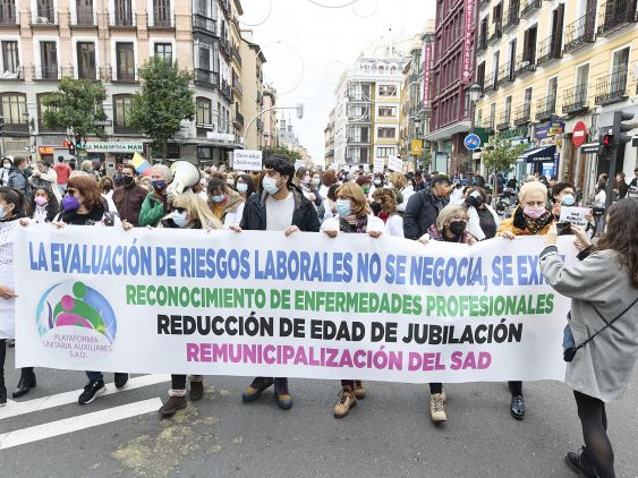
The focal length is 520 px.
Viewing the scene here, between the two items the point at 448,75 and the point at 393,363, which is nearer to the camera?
the point at 393,363

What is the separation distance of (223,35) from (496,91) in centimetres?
2357

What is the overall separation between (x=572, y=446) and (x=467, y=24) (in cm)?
3990

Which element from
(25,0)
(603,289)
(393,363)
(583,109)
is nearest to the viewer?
(603,289)

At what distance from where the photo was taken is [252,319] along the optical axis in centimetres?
397

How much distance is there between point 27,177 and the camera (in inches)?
518

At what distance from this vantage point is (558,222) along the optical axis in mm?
3814

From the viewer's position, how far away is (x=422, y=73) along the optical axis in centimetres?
6128

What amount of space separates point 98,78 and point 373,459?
40.1m

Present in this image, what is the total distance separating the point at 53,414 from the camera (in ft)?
13.3

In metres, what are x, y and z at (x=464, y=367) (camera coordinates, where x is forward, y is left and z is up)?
(3.91, -1.11, -0.99)

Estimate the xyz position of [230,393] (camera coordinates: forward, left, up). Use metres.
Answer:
(4.48, 0.76, -1.35)

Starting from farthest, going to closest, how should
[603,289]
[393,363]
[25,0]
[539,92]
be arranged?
[25,0] > [539,92] > [393,363] > [603,289]

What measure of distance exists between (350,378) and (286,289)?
87cm

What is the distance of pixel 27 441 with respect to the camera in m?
3.62

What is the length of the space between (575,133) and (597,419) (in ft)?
50.3

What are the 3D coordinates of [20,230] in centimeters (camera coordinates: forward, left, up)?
(403, 230, 6)

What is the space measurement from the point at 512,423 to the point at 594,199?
1392 centimetres

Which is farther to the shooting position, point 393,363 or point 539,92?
point 539,92

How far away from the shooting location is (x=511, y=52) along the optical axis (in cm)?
3121

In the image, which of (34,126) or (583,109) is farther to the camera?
(34,126)

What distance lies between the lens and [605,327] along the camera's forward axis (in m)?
2.80

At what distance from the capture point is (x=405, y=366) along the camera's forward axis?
12.9 ft
